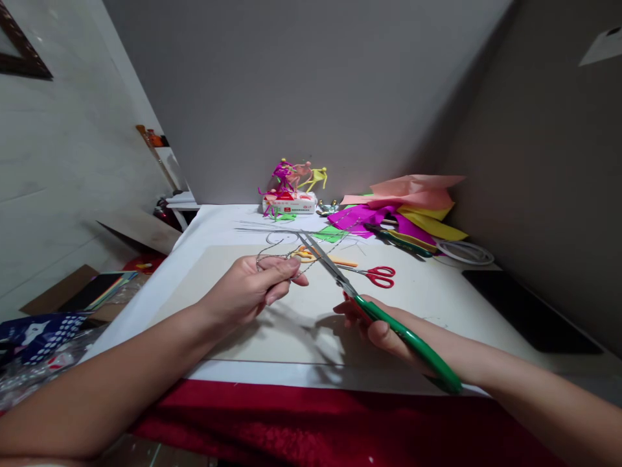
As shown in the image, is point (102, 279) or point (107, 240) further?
point (107, 240)

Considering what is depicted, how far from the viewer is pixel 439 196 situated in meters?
0.55

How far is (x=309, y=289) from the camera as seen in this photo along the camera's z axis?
0.35 meters

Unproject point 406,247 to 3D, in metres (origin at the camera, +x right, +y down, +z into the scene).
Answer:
(0.202, 0.040, 0.451)

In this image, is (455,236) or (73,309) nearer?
(455,236)

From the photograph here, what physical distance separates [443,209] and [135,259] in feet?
5.97

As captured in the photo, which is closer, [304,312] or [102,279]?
[304,312]

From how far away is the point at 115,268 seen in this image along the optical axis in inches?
47.17

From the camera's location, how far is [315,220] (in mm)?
595

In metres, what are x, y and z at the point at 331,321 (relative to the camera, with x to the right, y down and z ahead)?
(0.029, 0.170, 0.296)

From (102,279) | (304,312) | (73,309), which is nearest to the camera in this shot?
(304,312)

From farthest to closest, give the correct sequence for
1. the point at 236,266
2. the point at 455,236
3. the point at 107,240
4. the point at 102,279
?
the point at 107,240, the point at 102,279, the point at 455,236, the point at 236,266

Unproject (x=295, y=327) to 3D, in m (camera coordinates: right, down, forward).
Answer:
(-0.022, 0.177, 0.285)

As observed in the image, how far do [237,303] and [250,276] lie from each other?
1.29 inches

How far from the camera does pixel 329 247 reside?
465mm

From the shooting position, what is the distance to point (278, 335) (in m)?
0.28

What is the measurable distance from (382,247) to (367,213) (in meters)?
0.17

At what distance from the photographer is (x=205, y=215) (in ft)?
2.08

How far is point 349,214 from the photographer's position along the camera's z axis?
1.928ft

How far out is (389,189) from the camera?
58.9 centimetres

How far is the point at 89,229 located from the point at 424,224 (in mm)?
1656

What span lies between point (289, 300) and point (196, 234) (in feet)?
1.21

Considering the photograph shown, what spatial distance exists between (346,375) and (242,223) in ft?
1.59
